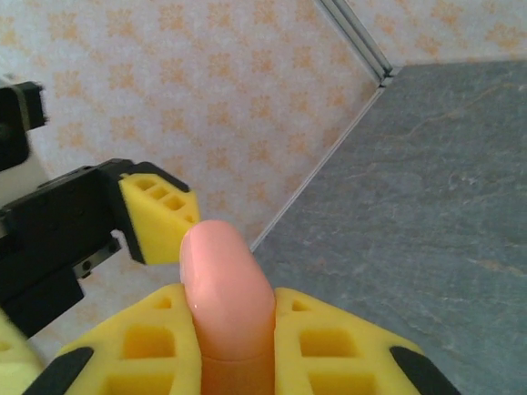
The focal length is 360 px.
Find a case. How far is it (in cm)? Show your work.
Pixel: (227, 286)
Edge pixels: (193, 316), (275, 301)
Size in pixels = √((275 − 193)² + (316 − 301)²) = 83 px
Physical size ≈ 1.9 cm
Distance from the camera = focal length × physical size ÷ size in pixels = 360 × 1.9 ÷ 83 = 8.2 cm
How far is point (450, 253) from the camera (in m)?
0.433
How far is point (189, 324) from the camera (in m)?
0.072
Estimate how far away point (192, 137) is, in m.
0.728
